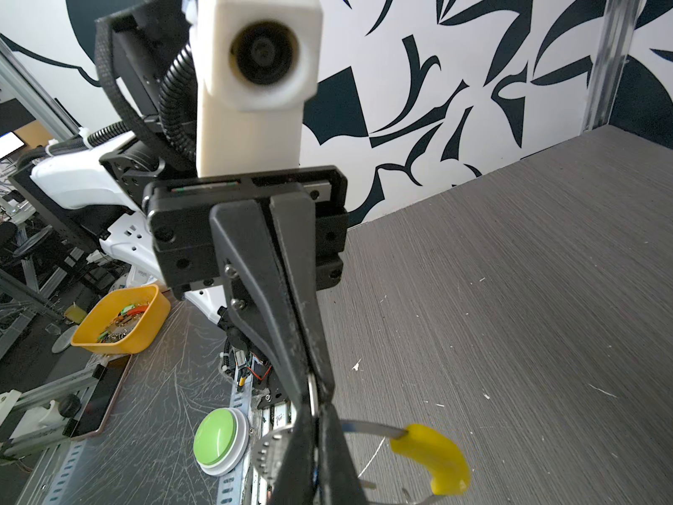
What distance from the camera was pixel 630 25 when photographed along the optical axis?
1.810 feet

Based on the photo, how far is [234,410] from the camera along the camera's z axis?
1.451 ft

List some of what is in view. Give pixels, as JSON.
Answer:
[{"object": "yellow bin", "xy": [123, 326]}]

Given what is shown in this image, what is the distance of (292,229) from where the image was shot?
0.12 meters

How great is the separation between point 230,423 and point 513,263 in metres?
0.51

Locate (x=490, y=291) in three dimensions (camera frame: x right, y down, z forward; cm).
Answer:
(24.0, 5.7, 46.5)

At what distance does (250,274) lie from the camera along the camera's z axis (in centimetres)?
10.6

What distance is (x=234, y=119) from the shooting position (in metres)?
0.12

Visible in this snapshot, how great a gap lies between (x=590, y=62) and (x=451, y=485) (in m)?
0.80

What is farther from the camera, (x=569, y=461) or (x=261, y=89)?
(x=569, y=461)

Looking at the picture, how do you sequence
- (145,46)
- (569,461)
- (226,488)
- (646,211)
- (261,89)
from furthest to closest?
(646,211)
(226,488)
(569,461)
(145,46)
(261,89)

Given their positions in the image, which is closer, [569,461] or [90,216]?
[569,461]

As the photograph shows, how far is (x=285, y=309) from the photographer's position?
103 millimetres

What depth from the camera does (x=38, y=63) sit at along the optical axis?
18.19 inches

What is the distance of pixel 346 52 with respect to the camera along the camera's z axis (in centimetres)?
52.9

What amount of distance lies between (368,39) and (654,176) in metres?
0.52

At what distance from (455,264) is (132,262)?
0.53m

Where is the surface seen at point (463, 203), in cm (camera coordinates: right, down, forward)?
(26.3, -9.6, 61.6)
